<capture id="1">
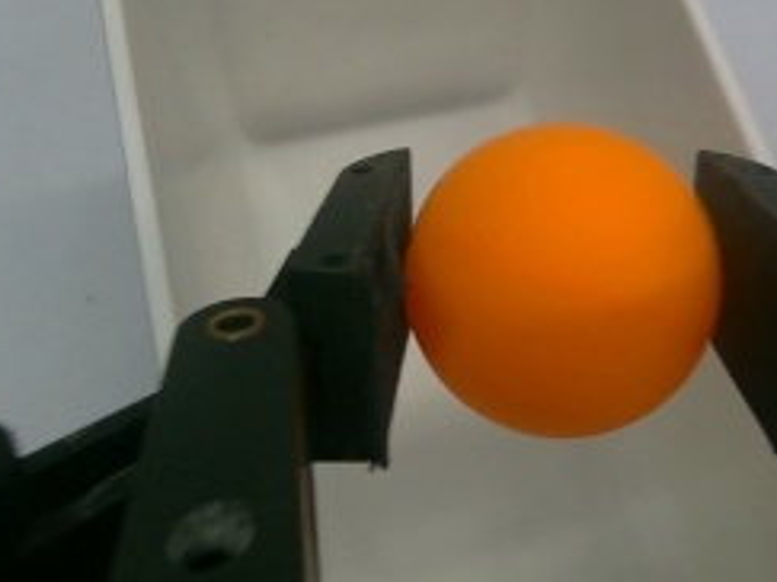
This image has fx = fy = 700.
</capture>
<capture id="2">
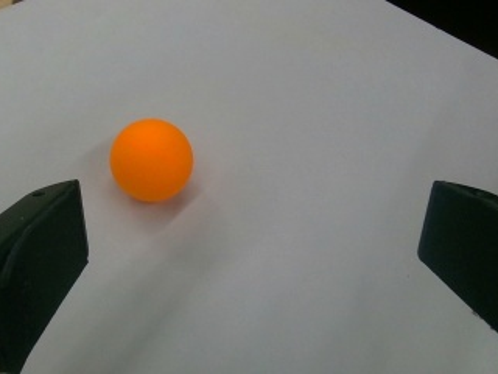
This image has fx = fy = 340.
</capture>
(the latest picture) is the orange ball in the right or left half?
left
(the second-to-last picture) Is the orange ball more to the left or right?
right
